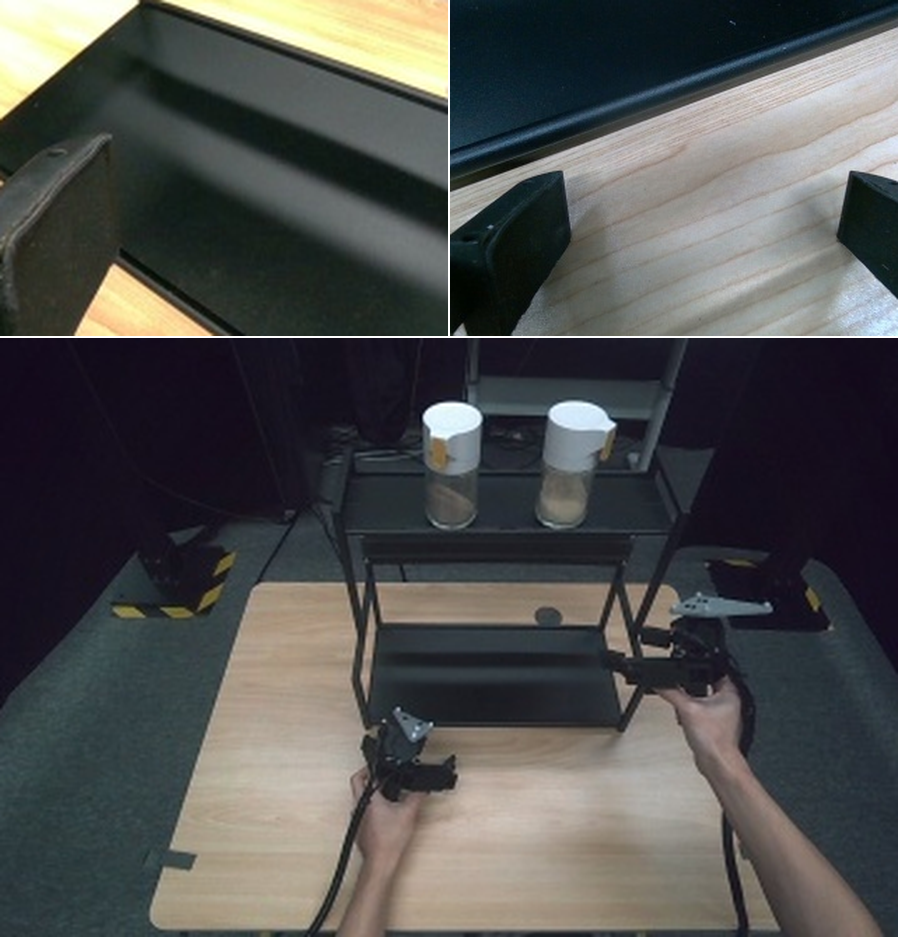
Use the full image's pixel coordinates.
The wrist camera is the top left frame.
Q: Please determine whether the spot at <13, 192> is closer to the camera than the spot at <163, 86>. Return a boolean.
A: True
Q: Which is closer: the spot at <257, 190>, the spot at <36, 302>?
A: The spot at <36, 302>
Q: Depth of the spot at <394, 125> from the viewer, in millimeters?
A: 316 mm
Q: between the spot at <75, 41> and the spot at <419, 13> which is further from camera
A: The spot at <75, 41>
